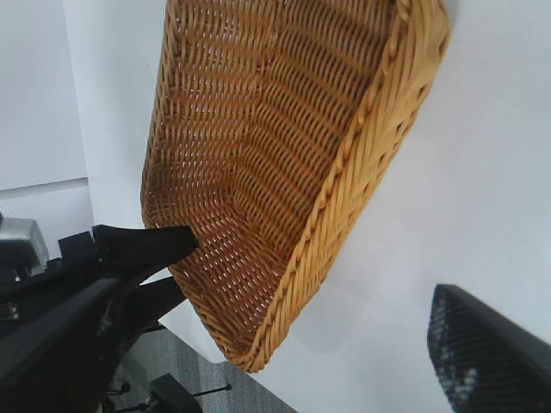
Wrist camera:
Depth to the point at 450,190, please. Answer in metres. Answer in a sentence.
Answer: The depth at the point at 450,190 is 0.259 metres.
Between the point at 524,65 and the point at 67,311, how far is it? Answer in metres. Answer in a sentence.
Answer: Between the point at 67,311 and the point at 524,65, the distance is 0.227 metres.
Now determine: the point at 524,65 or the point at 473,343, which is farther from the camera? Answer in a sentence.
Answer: Between the point at 524,65 and the point at 473,343, the greater distance from the camera belongs to the point at 524,65.
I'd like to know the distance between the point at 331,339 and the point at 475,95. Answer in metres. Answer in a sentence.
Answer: The distance from the point at 331,339 to the point at 475,95 is 0.224 metres.
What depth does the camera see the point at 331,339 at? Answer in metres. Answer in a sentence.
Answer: Seen from the camera, the point at 331,339 lies at a depth of 0.365 metres.
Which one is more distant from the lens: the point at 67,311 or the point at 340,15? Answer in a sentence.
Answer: Ranking the point at 67,311 and the point at 340,15 by depth, the farther comes out as the point at 340,15.
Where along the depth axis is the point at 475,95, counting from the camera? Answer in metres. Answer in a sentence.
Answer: By my estimate, the point at 475,95 is 0.238 metres from the camera.
